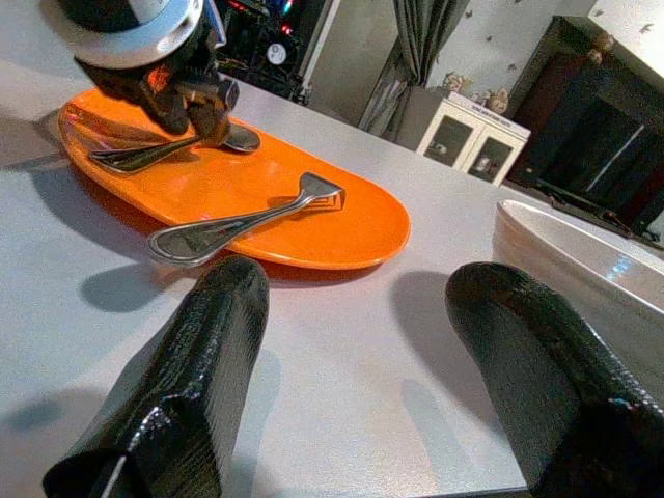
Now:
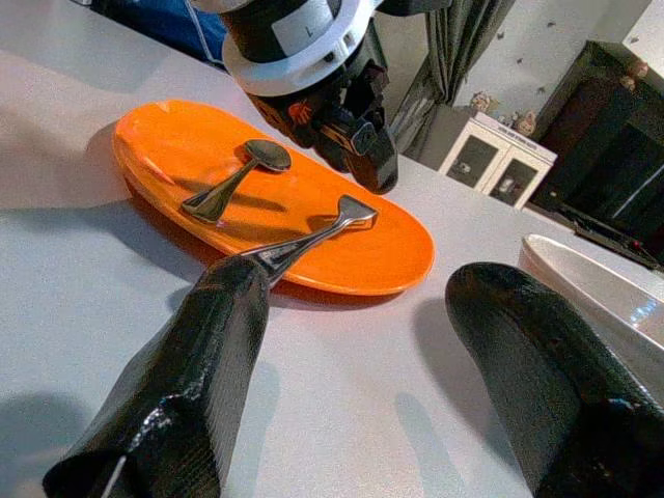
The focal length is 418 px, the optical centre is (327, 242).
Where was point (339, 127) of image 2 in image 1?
moved
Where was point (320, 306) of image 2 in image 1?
[288, 282]
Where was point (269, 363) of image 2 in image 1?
hidden
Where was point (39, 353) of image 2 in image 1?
out of view
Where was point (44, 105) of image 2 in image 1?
out of view
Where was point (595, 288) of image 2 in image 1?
[572, 251]
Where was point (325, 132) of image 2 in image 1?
moved
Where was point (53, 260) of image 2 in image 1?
out of view
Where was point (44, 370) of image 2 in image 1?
out of view
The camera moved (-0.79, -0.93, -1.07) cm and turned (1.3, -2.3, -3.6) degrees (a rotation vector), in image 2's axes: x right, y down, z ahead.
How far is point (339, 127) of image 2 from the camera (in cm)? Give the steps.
In image 1: it moved, so can't triangulate
Depth by eye ≈ 18.6 cm
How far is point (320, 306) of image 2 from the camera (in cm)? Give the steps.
In image 1: (288, 282)
Lens distortion: small
Without the rotation = (288, 282) rotated by (-1.3, 2.3, 3.6) degrees = (302, 289)
Parallax in x = 302 − 320 = -18 px
Pixels from centre = 302 − 327 = -25 px
Depth = (focal length × move right − pixels from centre × move ahead) ÷ parallax = (418 × (-0.79) − (-25) × (-1.07)) ÷ (-18) = (-330.22 − 26.75) ÷ (-18) = -356.97 ÷ (-18) = 19.8 cm
